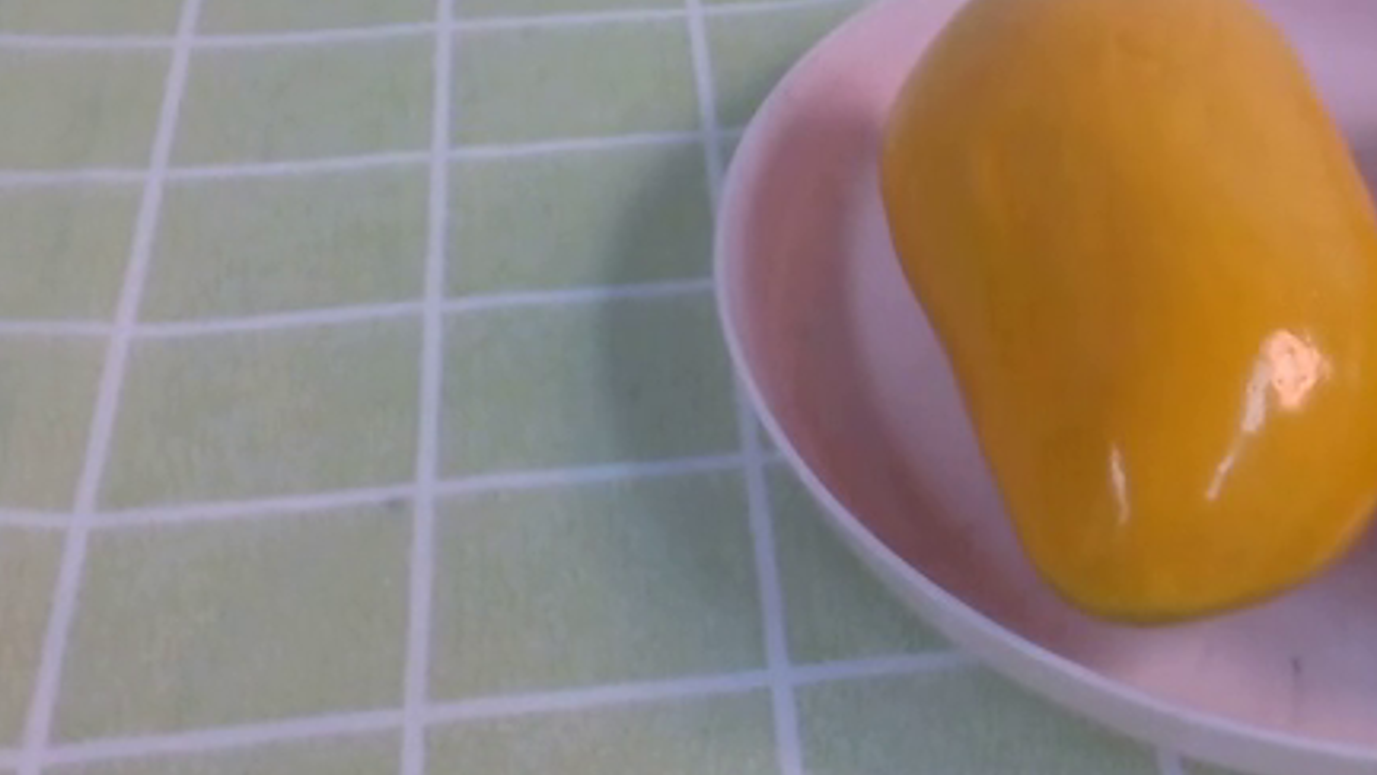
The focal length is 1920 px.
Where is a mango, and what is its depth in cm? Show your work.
Position in the image: (1139, 234)
Edges: (948, 361), (1364, 182)
Apparent size = √((1364 − 948)² + (361 − 182)²) = 453 px
Physical size ≈ 6.1 cm
Depth = focal length × physical size ÷ apparent size = 1920 × 6.1 ÷ 453 = 25.9 cm
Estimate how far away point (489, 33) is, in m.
0.372
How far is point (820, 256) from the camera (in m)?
0.313
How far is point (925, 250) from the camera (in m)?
0.266
